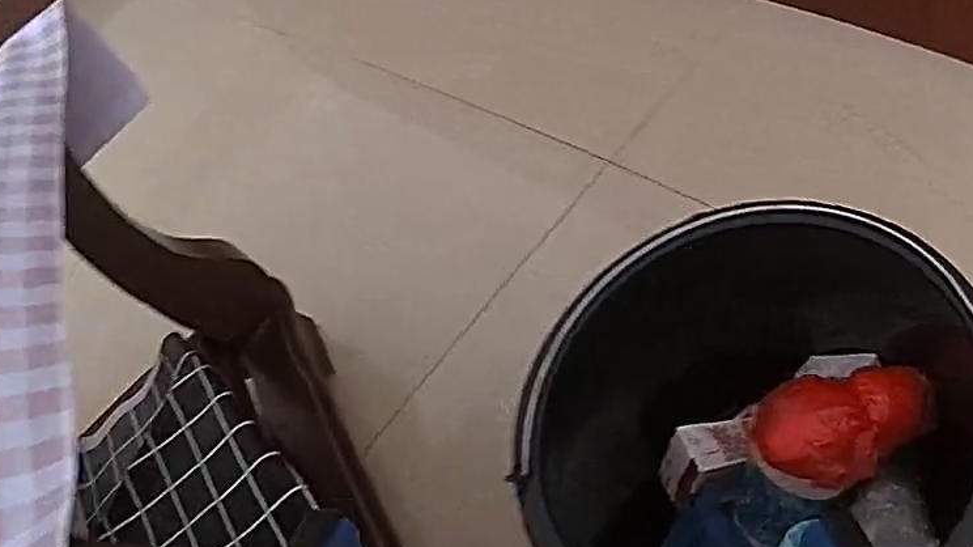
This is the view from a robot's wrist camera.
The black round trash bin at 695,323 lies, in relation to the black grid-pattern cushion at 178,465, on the right side of it in the image.
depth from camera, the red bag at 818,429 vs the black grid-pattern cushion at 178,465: closer
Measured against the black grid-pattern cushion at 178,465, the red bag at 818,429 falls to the right in the image.
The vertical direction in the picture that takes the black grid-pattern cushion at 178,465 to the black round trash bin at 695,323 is up.
